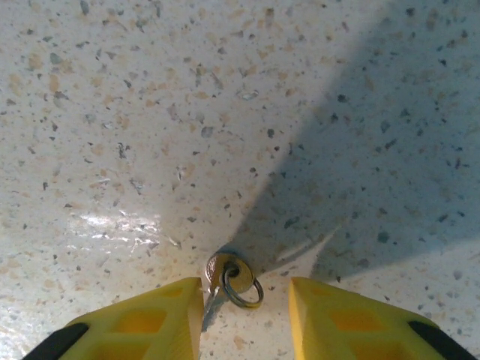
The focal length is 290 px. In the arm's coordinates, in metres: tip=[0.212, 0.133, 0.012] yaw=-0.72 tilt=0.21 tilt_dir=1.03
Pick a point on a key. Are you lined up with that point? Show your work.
Key: pixel (223, 279)
Spot straight below the gripper: (245, 286)
Error right in the picture ≈ -0.007 m
Error up in the picture ≈ 0.003 m
Picture right, in the arm's axes = (cos(yaw), sin(yaw)) = (cos(-0.72), sin(-0.72)) = (0.752, -0.659)
Picture up, in the arm's axes = (-sin(yaw), cos(yaw)) = (0.659, 0.752)
Move = error right · picture right + error up · picture up = -0.007 · (0.752, -0.659) + 0.003 · (0.659, 0.752) = (-0.003, 0.007) m
New position = tip + move = (0.212, 0.133) + (-0.003, 0.007) = (0.209, 0.140) m
Length of the move = √((-0.003)² + 0.007²) = 0.008 m
Lined up (within 0.02 m)? 0.008 < 0.02, so yes
